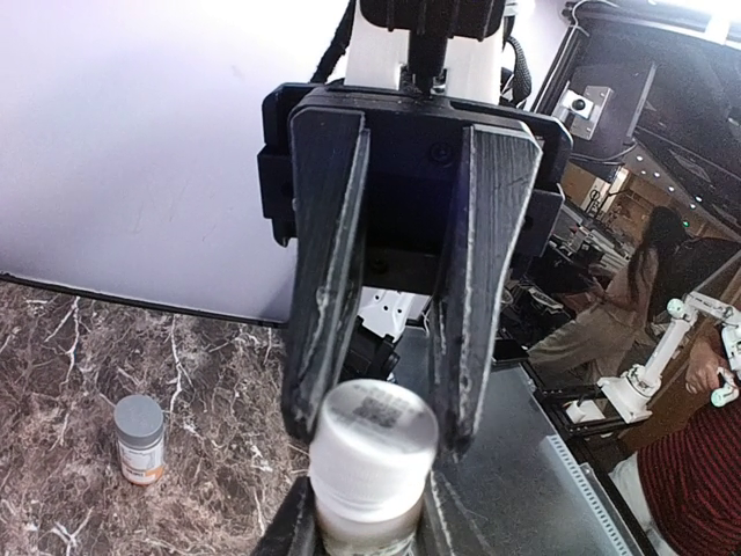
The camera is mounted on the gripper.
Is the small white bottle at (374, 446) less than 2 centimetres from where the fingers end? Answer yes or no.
no
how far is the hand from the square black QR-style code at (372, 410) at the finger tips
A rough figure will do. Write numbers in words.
three centimetres
